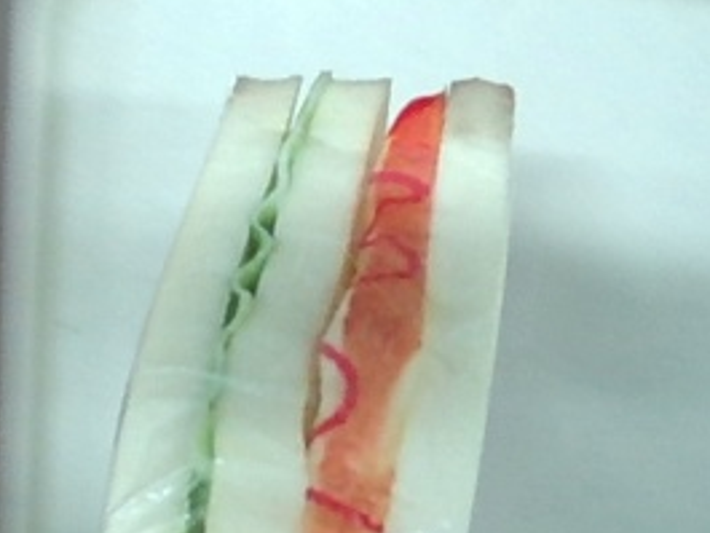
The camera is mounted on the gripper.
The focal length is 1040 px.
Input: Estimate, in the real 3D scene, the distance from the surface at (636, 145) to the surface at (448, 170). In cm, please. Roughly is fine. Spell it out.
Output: Ten centimetres
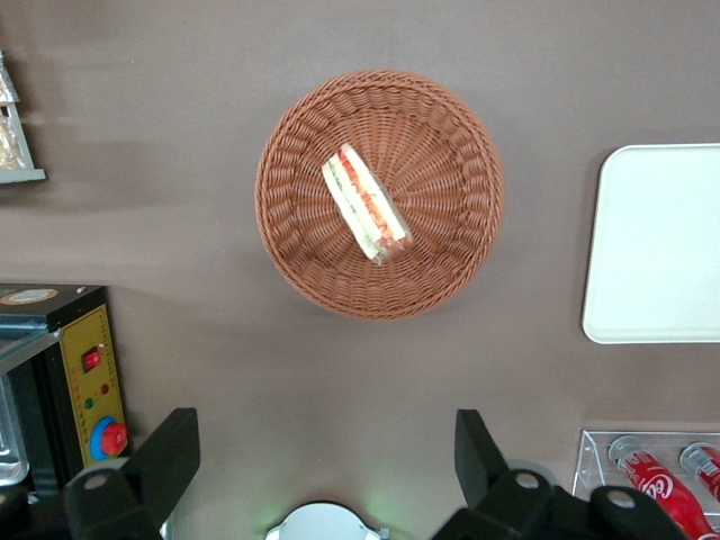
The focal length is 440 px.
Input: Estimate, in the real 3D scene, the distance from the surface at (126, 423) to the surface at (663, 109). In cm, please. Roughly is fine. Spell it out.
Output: Eighty-six centimetres
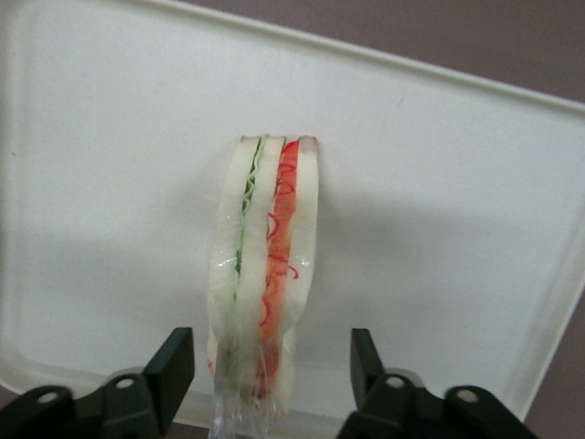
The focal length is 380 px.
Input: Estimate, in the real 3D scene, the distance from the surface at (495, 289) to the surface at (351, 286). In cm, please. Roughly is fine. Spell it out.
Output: Ten centimetres
